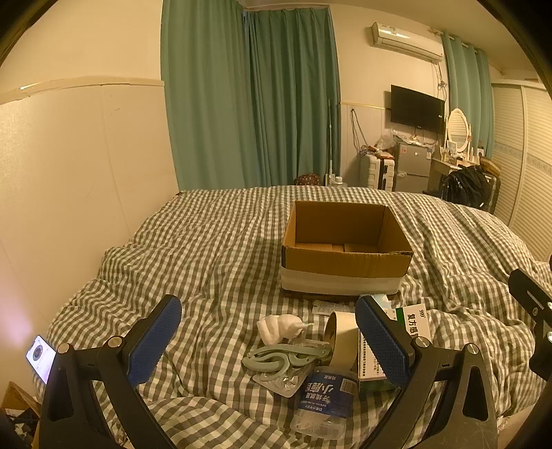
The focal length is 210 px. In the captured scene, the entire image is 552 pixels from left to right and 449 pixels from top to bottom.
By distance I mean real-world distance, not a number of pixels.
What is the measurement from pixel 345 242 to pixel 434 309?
26.5cm

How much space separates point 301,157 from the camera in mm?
2320

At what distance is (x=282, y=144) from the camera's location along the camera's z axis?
7.309 feet

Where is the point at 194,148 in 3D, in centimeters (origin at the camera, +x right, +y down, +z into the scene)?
(-41.1, -48.9, 106.4)

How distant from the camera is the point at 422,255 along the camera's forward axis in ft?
1.371

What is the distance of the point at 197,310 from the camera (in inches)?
14.59

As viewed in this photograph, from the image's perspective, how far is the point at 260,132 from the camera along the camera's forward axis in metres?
2.137

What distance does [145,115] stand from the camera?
56.8 cm

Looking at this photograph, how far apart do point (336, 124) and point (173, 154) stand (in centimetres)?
187.6

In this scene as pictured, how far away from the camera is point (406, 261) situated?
0.286 meters

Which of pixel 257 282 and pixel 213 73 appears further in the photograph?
pixel 213 73

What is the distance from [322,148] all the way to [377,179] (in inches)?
30.22

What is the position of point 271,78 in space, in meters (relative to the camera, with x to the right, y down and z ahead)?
(0.038, -1.731, 1.869)

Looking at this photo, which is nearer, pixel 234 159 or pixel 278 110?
pixel 234 159

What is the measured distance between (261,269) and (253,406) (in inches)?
10.67

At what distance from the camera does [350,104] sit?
6.010ft

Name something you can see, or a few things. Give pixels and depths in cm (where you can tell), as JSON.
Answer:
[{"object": "green-and-white medicine carton", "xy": [411, 324], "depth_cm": 16.5}, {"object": "pale green hanger", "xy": [283, 356]}, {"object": "open cardboard box", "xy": [345, 248]}, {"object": "lit phone", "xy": [40, 357]}, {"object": "white crumpled tissue", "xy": [279, 326], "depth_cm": 28.2}, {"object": "tape roll", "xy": [342, 342], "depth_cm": 21.4}]
